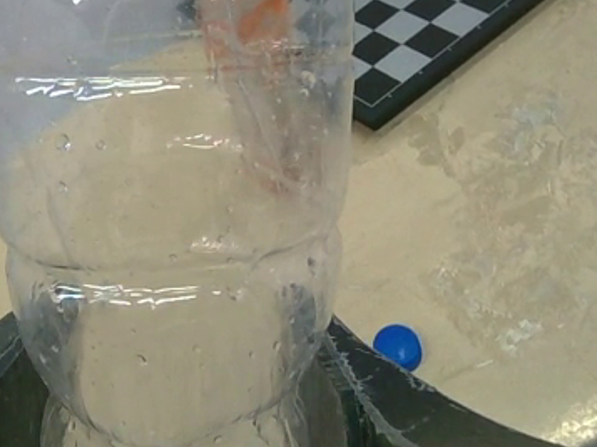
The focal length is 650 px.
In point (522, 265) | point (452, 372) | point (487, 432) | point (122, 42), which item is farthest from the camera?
point (522, 265)

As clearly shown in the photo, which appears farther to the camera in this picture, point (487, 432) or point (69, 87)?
point (69, 87)

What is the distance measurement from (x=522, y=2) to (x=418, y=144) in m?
0.171

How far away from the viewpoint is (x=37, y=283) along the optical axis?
0.105 meters

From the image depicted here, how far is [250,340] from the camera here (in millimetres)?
110

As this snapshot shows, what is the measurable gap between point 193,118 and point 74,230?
26 millimetres

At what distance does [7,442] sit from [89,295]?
0.026m

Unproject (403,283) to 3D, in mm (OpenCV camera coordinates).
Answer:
(72, 41, 468)

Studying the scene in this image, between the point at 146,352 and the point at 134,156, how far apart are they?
0.105ft

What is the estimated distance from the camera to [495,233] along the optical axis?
0.477 meters

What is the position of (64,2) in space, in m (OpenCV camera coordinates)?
(-0.036, -0.034, 0.096)

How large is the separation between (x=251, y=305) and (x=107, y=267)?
2.5 centimetres

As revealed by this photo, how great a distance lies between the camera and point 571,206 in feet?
1.567

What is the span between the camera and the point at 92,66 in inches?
3.86

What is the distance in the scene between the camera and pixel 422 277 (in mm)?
468

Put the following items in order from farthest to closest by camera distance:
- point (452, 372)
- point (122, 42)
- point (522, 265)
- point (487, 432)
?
point (522, 265), point (452, 372), point (122, 42), point (487, 432)

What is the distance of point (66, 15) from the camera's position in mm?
96

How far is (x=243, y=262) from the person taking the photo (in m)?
0.108

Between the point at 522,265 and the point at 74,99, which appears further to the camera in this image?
the point at 522,265

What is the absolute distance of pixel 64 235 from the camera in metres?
0.101

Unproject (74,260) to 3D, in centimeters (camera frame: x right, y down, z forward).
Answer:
(-3.6, 0.6, 10.2)

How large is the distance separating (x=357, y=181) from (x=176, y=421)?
1.417ft

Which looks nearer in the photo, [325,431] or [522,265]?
[325,431]
